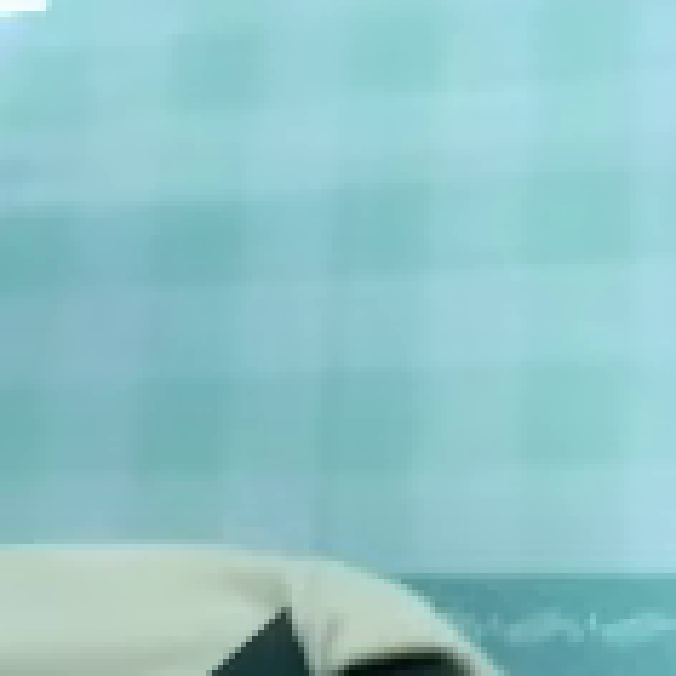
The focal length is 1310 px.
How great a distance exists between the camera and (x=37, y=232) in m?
0.577

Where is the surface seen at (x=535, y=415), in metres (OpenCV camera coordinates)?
(0.075, 0.029, 0.498)

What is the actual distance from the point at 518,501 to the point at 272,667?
1.100 feet

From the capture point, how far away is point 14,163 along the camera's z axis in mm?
591

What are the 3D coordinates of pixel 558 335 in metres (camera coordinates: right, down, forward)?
(0.085, -0.001, 0.506)

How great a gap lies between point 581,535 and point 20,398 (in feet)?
0.791

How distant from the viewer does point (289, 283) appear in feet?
1.774

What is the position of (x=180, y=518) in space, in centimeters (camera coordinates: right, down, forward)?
(-6.3, 7.2, 52.0)

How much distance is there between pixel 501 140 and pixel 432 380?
10.6 cm

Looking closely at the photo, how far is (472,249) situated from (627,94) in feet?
0.285

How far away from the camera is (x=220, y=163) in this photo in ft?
1.858

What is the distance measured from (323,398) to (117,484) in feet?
0.302

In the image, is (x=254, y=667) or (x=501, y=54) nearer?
(x=254, y=667)

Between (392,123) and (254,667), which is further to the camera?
(392,123)

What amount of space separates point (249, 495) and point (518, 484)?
0.347 ft

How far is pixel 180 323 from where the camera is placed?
0.547 metres

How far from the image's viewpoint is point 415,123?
0.553 m

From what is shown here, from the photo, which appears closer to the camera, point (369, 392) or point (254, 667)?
point (254, 667)

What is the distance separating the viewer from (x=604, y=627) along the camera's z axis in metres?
0.468

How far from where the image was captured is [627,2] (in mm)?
539

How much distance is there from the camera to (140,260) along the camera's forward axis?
0.561 metres
